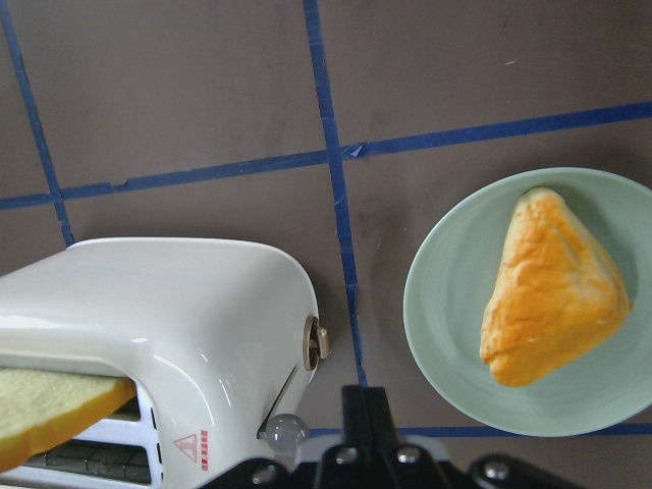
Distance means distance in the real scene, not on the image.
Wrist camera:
How far is the spot at pixel column 367, row 153 to the spot at pixel column 622, row 171? Reply in plain English.
Answer:
I get 17.3 centimetres.
Quick check: how far is the spot at pixel column 280, row 399 from the spot at pixel column 232, row 192? Reply in plain English.
Answer:
Straight line: 16.9 centimetres.
What is the depth value of the spot at pixel column 309, row 139? Reply in plain English.
Answer:
It's 34.9 centimetres away.
